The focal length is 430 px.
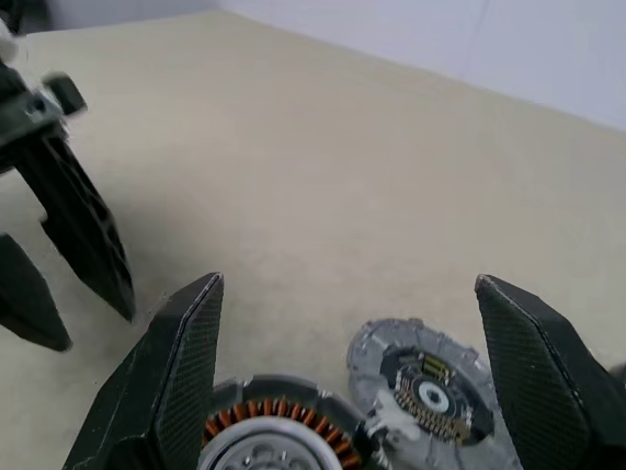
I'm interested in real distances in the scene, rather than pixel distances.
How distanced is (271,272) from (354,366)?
3.71 inches

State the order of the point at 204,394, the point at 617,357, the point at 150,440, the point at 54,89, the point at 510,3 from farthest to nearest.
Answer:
the point at 510,3, the point at 617,357, the point at 54,89, the point at 204,394, the point at 150,440

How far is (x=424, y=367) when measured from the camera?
0.205m

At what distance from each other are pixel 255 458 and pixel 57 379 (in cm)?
10.5

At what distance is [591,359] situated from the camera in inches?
2.89

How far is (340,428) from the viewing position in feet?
0.548

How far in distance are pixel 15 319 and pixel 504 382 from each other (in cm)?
15.2

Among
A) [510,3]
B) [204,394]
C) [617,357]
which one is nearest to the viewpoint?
[204,394]

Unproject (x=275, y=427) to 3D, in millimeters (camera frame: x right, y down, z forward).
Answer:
(-14, 72, 162)

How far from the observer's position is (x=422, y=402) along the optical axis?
0.187m

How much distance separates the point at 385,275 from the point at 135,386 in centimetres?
22.2

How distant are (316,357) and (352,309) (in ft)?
0.134

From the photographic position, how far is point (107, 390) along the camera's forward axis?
0.221 feet

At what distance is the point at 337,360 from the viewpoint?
0.726 ft

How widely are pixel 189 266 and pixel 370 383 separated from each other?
0.131m

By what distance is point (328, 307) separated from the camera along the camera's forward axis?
25.0 centimetres

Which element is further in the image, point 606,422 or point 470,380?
point 470,380

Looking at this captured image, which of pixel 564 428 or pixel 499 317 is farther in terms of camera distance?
pixel 499 317

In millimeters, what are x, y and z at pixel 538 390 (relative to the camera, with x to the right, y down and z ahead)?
(40, 27, 77)

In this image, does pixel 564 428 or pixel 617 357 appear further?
pixel 617 357

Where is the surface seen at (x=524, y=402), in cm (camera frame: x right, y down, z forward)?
(3.9, 3.1, 8.2)

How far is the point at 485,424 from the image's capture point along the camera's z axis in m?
0.186

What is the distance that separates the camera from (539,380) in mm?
77
